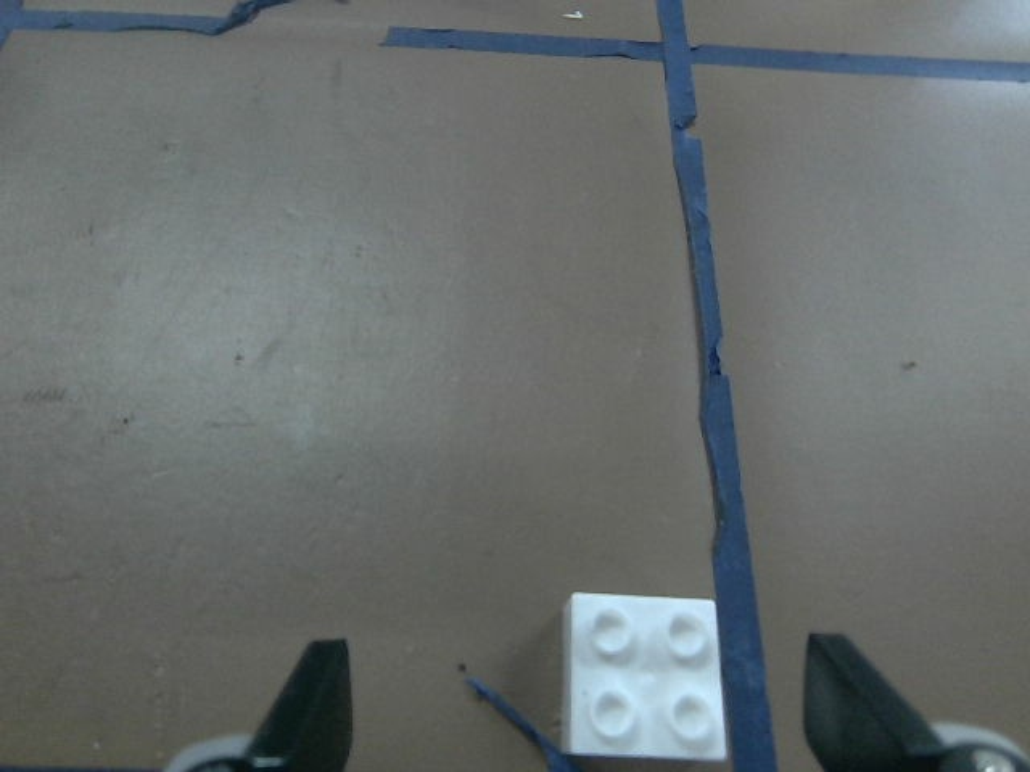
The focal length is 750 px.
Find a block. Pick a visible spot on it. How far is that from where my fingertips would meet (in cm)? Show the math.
Where the fingertips would meet: pixel (573, 655), depth ≈ 16.0 cm
Block: pixel (641, 655), depth ≈ 15.9 cm
Forward = object depth - fingertip depth = 15.9 - 16.0 = -0.1 cm
Right of the fingertips ≈ 1.4 cm
Down from the fingertips ≈ 0.0 cm
Total distance = sqrt(forward^2 + right^2 + down^2) = sqrt((-0.1)^2 + 1.4^2 + 0.0^2) = 1.4 cm
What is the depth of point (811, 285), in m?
0.231
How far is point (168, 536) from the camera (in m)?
0.187
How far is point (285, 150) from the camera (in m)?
0.244
